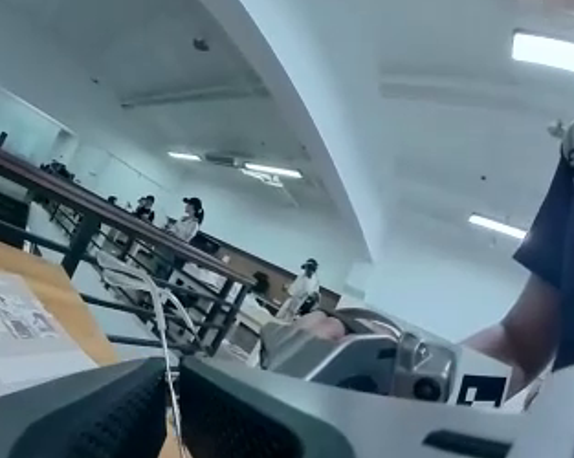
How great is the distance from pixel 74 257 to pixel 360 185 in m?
2.907

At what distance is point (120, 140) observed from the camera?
4.813m

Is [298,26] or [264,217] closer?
[298,26]

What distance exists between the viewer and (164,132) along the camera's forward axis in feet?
16.464

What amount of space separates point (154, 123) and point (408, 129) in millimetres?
4431

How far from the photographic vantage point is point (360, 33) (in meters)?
2.347

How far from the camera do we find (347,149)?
259.6cm

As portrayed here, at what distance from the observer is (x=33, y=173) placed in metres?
0.616

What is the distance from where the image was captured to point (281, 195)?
567.9 centimetres

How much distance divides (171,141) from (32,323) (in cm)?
555.1

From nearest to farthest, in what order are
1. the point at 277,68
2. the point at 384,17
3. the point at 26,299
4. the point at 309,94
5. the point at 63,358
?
the point at 63,358, the point at 26,299, the point at 277,68, the point at 309,94, the point at 384,17

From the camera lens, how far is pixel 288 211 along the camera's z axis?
18.255 ft

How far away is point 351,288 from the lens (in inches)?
193.56

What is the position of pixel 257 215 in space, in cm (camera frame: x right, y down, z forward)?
(-56.9, -27.4, 561.0)

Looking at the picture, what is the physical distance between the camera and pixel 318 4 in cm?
168.7

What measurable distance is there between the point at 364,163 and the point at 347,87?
972 millimetres

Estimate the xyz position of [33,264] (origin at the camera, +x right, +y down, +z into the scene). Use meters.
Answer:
(-0.643, 0.102, 0.513)

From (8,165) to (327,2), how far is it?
7.327ft

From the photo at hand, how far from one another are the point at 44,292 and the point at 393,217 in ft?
17.695

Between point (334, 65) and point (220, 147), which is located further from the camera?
point (220, 147)

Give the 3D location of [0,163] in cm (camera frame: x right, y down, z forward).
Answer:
(-82.1, -20.8, 51.2)

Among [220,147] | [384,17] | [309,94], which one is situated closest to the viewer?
[309,94]

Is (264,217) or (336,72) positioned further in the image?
(264,217)
